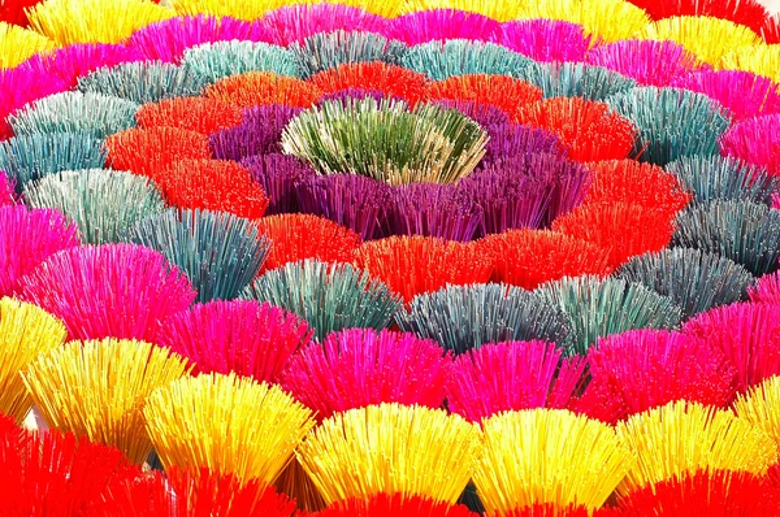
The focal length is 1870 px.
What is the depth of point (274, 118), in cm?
486.5
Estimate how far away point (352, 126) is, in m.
4.685
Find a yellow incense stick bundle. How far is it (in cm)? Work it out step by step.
Pixel: (391, 453)
Opposite edges: (298, 456), (479, 451)
Size in pixels = √((479 - 298)² + (456 - 451)²) = 181 px
True size ≈ 30.9 cm
Depth = focal length × true size / size in pixels = 1870 × 30.9 / 181 = 319.2 cm
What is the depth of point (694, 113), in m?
4.947
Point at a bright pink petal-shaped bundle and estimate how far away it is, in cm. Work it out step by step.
Pixel: (108, 291)
Opposite edges: (18, 286), (194, 295)
Size in pixels = √((194 - 18)² + (295 - 286)²) = 176 px
True size ≈ 35.3 cm
Depth = focal length × true size / size in pixels = 1870 × 35.3 / 176 = 375.1 cm
